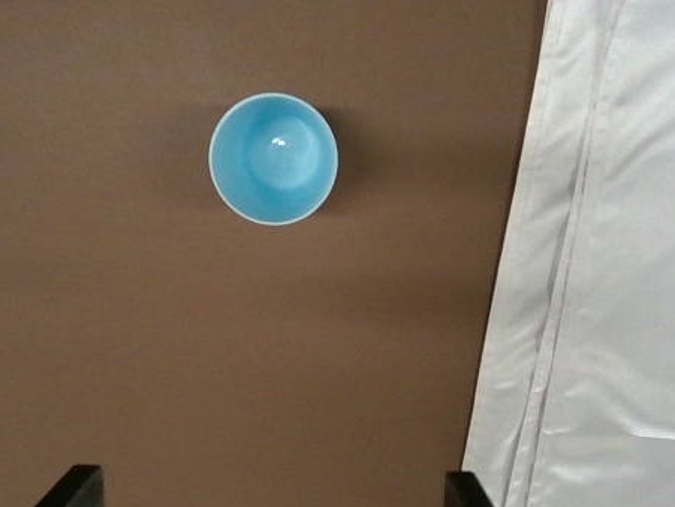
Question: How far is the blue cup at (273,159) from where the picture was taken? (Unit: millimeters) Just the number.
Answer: 422

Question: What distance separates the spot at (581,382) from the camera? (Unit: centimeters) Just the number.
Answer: 45.8

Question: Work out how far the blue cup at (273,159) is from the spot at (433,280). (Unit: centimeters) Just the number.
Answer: 15.0

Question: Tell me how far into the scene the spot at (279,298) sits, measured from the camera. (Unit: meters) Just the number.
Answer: 0.445

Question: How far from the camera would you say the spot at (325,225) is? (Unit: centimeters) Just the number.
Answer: 43.3

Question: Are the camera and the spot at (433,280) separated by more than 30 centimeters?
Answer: Yes

